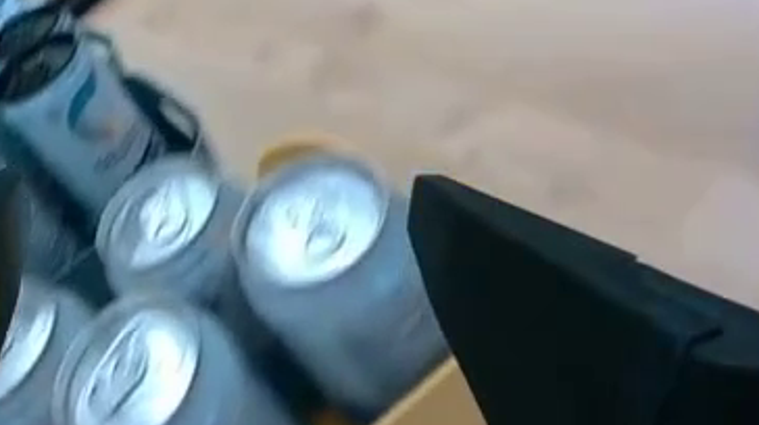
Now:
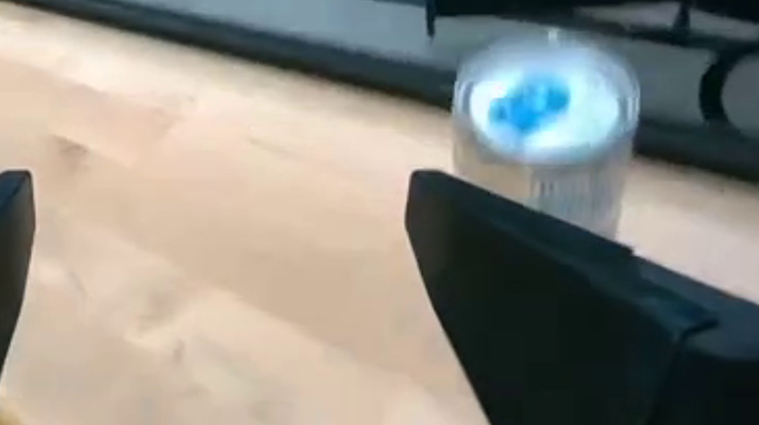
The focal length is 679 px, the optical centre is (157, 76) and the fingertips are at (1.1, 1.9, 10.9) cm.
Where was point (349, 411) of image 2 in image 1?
[656, 191]
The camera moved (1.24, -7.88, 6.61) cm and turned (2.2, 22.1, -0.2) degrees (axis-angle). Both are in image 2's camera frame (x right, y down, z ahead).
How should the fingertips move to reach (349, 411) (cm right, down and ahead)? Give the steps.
Same point in image 1: (656, 191)
Lens distortion: small
Without the rotation = (656, 191) rotated by (-2.2, -22.1, 0.2) degrees = (330, 197)
Disparity in y = 197 - 411 = -214 px
Pixels from centre = 197 - 76 = 121 px
Depth = (focal length · move down - pixels from centre · move ahead) / disparity = (679 · (-7.88) - 121 · 6.61) / (-214) = (-5350.52 - 799.81) / (-214) = -6150.33 / (-214) = 28.7 cm
Right of the camera ≈ 8.2 cm
Down from the camera ≈ 14.3 cm
Offset = (right, down, depth) - fingertips = (8.2, 14.3, 28.7) - (1.1, 1.9, 10.9) = (7.1, 12.4, 17.8) cm
Between the fingers? no
